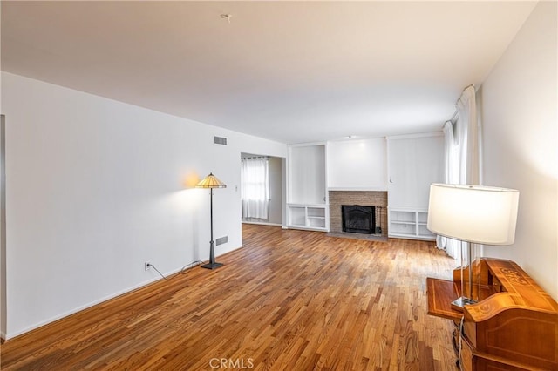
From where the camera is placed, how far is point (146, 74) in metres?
2.45

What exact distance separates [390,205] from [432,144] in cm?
171

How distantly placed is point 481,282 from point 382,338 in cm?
99

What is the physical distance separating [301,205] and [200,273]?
3.91 m

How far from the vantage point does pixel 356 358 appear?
2.09 meters

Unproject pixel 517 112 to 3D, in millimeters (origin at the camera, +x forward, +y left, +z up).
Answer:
(1818, -1686, 515)

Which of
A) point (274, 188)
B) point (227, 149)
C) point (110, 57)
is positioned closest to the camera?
point (110, 57)

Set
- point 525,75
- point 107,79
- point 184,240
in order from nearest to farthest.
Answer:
point 525,75 → point 107,79 → point 184,240

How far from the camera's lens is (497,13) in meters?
1.59

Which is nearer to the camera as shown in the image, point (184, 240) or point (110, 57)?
point (110, 57)

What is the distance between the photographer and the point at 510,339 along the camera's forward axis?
1.15 meters

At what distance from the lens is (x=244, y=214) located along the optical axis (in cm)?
867

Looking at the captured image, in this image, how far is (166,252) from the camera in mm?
3955

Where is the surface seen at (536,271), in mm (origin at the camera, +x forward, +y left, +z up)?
(1533, -1536, -512)

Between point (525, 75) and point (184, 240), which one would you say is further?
point (184, 240)

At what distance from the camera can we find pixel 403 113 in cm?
407

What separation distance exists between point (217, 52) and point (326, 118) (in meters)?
2.62

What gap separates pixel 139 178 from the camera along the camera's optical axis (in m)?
3.55

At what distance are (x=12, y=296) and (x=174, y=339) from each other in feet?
5.20

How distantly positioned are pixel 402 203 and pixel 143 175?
18.3 feet

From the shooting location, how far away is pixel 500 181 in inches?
86.0

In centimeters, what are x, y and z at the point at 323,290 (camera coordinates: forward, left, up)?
(340, -58, -139)

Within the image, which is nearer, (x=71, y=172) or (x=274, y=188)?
(x=71, y=172)
